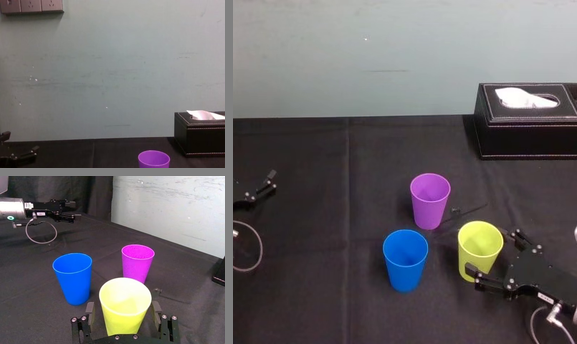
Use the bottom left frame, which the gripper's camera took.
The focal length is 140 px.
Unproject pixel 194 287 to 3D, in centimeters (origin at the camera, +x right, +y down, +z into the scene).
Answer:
(18.0, 5.7, 30.8)

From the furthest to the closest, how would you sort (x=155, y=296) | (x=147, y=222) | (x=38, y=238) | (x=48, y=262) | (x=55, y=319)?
(x=147, y=222)
(x=38, y=238)
(x=48, y=262)
(x=155, y=296)
(x=55, y=319)

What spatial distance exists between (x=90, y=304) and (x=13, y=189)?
0.809 meters

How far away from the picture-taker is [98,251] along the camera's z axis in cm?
44.1

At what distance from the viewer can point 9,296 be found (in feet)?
0.874

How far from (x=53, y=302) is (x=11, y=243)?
1.137 feet

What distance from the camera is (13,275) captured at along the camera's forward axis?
324 mm

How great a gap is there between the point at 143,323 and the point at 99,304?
8.5 cm

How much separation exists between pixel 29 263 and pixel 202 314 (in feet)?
1.358

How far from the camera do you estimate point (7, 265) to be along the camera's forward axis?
1.169 ft

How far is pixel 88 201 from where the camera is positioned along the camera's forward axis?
922 millimetres

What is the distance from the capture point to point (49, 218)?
2.399 feet

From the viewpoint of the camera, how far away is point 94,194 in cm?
91.4

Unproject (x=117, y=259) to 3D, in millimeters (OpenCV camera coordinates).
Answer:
(12, -8, 400)

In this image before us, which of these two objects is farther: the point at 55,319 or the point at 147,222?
the point at 147,222

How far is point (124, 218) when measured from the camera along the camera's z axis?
0.995 metres

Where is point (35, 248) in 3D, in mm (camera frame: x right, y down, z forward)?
(-251, -44, 441)

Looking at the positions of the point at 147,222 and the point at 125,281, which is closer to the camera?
the point at 125,281

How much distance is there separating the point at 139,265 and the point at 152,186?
0.696 metres

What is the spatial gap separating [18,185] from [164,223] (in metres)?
0.785

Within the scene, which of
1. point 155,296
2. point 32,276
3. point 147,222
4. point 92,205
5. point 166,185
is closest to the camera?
point 155,296

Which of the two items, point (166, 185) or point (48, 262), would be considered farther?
point (166, 185)

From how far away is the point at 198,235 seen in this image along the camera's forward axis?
0.677 m
